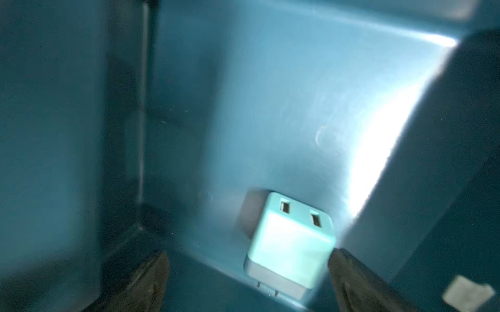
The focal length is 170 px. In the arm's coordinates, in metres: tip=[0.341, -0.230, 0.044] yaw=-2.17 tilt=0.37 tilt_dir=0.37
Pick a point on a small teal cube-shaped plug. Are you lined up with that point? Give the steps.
Small teal cube-shaped plug: pixel (291, 241)
Going straight down, the gripper lands at: (250, 250)
Gap right in the picture ≈ 0.022 m
Gap up in the picture ≈ 0.010 m
Picture right, in the arm's axes = (cos(yaw), sin(yaw)) = (cos(-2.17), sin(-2.17)) = (-0.564, -0.826)
Picture up, in the arm's axes = (-sin(yaw), cos(yaw)) = (0.826, -0.564)
Move = gap right × picture right + gap up × picture up = 0.022 × (-0.564, -0.826) + 0.010 × (0.826, -0.564) = (-0.004, -0.024) m
New position = tip + move = (0.341, -0.230) + (-0.004, -0.024) = (0.337, -0.254) m
Distance to move = √((-0.004)² + (-0.024)²) = 0.024 m
Lined up (within 0.02 m)? 0.024 ≥ 0.02, so no
